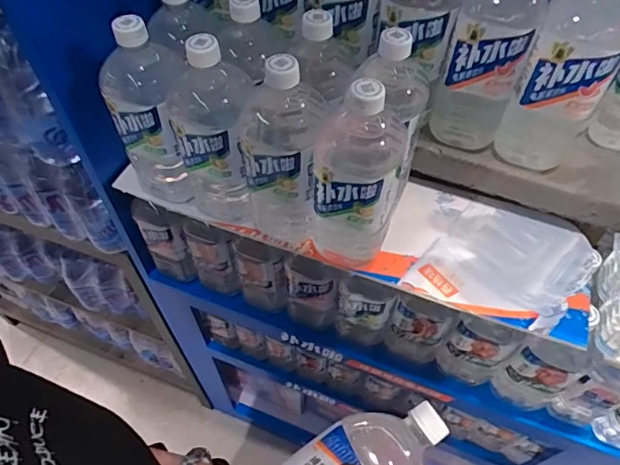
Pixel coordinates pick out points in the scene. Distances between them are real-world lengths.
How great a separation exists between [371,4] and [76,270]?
82.9 cm

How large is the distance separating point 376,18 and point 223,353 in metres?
0.746

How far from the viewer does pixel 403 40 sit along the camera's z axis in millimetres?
437

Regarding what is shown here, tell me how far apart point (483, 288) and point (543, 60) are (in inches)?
9.77

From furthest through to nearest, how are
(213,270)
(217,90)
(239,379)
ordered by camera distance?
(239,379), (213,270), (217,90)

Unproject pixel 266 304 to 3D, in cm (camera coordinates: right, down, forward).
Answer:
(-7.0, 11.6, 75.9)

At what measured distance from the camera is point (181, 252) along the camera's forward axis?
731 millimetres

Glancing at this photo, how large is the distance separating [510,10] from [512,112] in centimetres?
10.9

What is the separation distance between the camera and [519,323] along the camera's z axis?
1.693ft

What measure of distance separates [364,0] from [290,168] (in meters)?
0.193

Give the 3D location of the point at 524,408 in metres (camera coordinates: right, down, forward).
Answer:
(0.309, 0.253, 0.682)

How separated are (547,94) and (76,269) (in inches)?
36.70

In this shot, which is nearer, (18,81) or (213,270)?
(18,81)

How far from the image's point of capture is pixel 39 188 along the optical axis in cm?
69.6

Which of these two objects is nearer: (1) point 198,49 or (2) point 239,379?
(1) point 198,49

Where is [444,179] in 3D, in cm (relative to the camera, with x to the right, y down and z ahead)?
(17.6, -7.0, 62.1)

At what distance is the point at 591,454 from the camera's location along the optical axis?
68.9cm

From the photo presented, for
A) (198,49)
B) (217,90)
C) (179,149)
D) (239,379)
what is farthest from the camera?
(239,379)

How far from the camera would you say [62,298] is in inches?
46.64

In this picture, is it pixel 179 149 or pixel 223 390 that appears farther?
pixel 223 390

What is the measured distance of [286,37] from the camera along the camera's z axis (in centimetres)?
54.3

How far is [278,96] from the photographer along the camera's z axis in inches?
17.30

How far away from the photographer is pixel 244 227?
58.9cm
